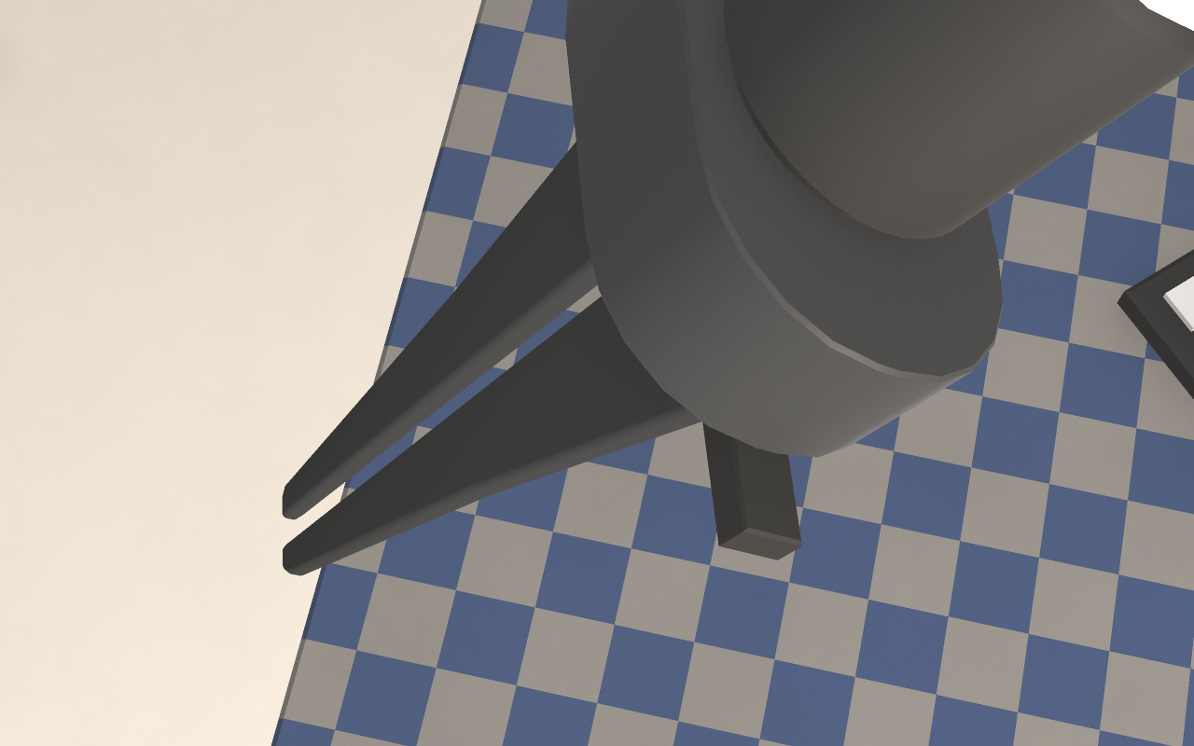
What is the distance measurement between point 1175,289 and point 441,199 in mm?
267

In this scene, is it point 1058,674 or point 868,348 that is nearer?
point 868,348

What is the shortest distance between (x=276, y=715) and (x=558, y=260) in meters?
1.111

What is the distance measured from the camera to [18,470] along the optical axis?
144.1cm

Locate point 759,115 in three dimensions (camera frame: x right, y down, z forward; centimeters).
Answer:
(2.1, -3.3, 25.3)

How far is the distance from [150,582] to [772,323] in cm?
122.2

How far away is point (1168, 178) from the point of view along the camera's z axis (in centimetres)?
74.3

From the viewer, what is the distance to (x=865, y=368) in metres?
0.251

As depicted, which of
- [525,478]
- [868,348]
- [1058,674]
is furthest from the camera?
[1058,674]

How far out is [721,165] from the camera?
0.250 meters

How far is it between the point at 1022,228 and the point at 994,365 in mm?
57

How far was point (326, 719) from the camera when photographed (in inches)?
25.94

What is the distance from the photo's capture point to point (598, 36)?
27.5cm

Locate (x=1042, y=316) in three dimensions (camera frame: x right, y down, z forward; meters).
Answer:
(0.162, -0.021, 0.720)

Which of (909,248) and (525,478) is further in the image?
(525,478)

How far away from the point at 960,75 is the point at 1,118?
4.654 ft

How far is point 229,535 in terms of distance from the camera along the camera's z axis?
142.5cm

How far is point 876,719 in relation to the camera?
0.663 metres

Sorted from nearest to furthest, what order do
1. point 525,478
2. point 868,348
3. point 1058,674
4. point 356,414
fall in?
point 868,348
point 525,478
point 356,414
point 1058,674

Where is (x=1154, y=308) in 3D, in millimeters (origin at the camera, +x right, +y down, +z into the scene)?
(199, -23, 707)

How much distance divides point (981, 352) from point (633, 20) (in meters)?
0.065

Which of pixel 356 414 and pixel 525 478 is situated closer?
pixel 525 478

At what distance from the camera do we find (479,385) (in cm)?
70.5
